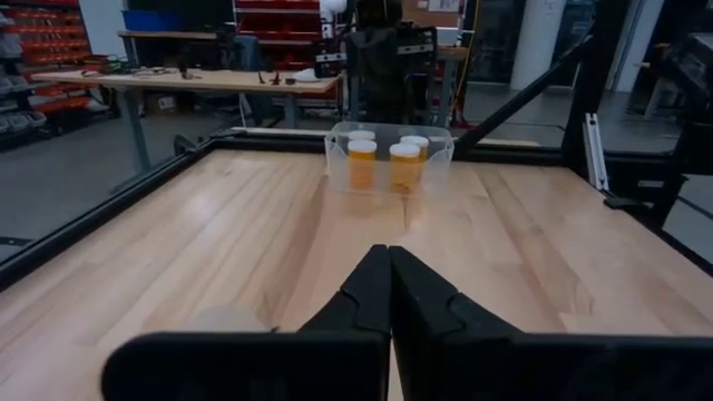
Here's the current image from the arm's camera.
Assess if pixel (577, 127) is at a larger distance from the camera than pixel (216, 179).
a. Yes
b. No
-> a.
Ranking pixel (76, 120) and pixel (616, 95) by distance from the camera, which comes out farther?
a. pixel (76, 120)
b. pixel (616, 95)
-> b.
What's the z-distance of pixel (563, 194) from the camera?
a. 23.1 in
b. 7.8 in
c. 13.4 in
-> a.
